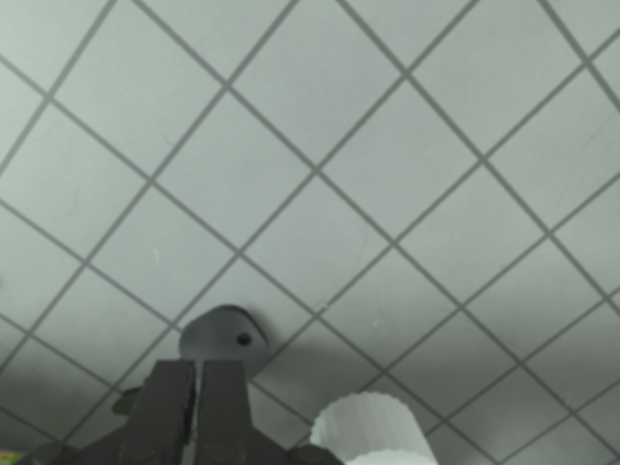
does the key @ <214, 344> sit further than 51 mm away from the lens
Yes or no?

Yes

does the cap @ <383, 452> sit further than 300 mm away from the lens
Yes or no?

No

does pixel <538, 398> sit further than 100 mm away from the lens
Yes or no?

Yes

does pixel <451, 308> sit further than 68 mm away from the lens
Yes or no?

Yes

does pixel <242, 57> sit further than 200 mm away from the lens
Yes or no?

No

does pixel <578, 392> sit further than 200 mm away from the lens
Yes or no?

No

